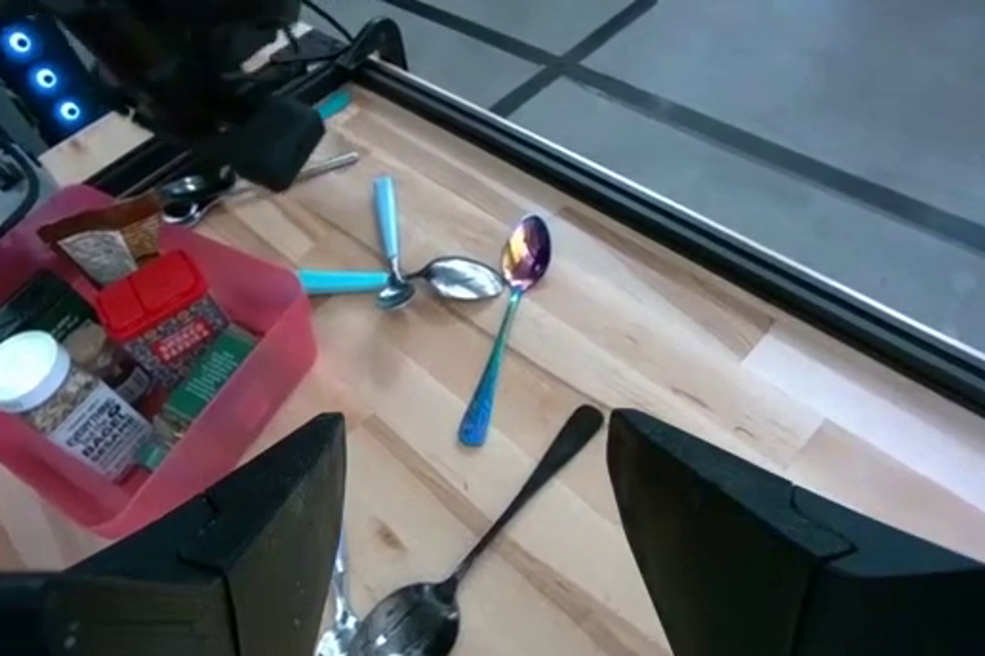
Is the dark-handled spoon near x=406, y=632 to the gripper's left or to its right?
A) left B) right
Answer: A
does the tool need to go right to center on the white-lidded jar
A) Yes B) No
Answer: B
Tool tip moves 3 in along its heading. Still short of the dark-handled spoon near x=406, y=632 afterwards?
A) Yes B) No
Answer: A
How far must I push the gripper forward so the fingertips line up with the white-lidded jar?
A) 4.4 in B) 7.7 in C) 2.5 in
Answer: B
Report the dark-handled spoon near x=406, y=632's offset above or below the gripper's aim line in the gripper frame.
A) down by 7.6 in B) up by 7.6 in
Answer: A
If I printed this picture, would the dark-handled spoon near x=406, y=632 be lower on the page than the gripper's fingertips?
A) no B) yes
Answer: B
